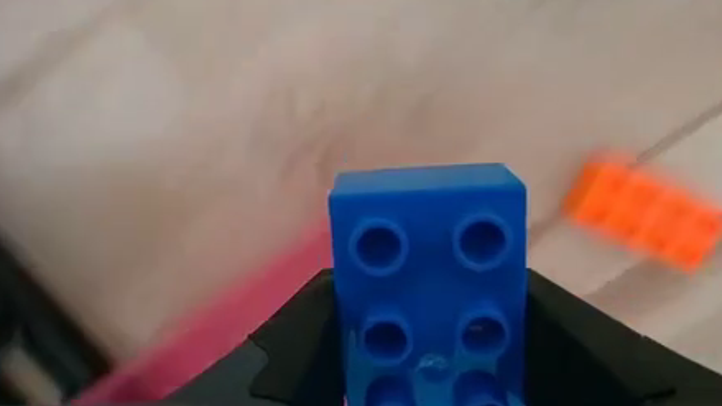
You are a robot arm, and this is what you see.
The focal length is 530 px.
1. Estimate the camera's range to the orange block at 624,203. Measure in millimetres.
Approximately 247 mm
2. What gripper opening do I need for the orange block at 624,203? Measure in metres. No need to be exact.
Approximately 0.04 m
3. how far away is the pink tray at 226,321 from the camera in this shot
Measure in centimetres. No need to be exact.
Approximately 27 cm
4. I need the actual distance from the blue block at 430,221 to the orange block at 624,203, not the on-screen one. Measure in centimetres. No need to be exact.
Approximately 20 cm
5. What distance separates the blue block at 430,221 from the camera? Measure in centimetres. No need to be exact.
Approximately 8 cm
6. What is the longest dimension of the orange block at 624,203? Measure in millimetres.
Approximately 76 mm
